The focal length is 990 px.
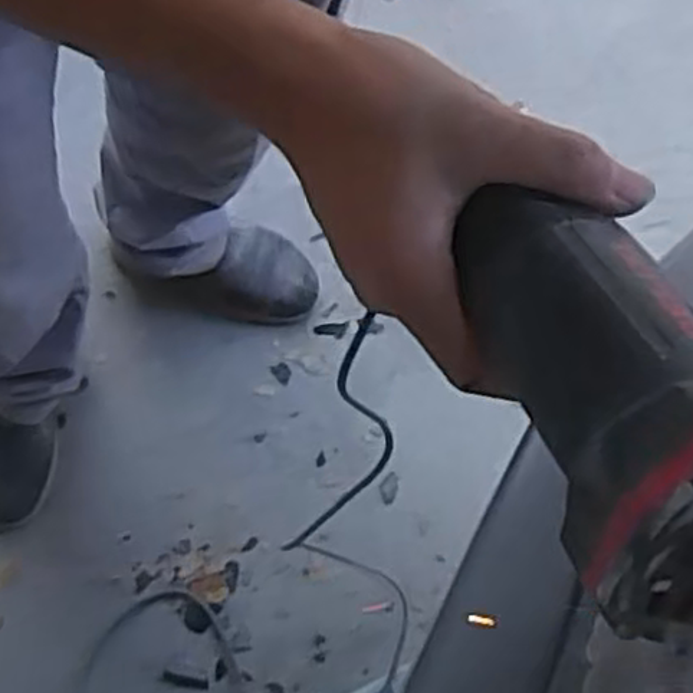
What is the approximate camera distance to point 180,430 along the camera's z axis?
1158 mm

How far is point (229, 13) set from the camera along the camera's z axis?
33.0cm

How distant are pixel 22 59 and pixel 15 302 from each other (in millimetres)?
262

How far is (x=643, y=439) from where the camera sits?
0.821 feet

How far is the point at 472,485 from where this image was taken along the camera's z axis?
1.164 meters

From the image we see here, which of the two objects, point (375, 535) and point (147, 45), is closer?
point (147, 45)

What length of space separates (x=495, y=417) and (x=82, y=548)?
50.0 cm

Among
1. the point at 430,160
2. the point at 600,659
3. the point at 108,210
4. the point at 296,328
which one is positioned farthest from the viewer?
the point at 296,328

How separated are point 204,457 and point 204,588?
14.8cm

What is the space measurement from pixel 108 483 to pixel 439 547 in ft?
1.264

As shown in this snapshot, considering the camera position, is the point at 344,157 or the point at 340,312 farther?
the point at 340,312

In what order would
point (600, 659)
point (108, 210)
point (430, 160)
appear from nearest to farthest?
point (430, 160) → point (600, 659) → point (108, 210)

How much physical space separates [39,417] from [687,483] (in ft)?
3.105

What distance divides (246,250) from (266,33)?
83.3 cm

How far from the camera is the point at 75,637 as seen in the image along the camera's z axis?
43.42 inches

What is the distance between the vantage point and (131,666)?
3.607ft

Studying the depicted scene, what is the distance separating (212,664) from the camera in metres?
1.108

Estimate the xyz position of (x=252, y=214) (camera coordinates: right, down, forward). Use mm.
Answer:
(-112, -156, 1163)

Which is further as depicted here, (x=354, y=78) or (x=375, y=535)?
(x=375, y=535)

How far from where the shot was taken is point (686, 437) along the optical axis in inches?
9.55

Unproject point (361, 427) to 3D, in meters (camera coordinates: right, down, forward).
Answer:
(0.017, 0.095, 1.174)

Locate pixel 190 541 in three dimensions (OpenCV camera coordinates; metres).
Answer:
(-0.179, 0.222, 1.130)

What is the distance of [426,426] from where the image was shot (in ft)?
3.843
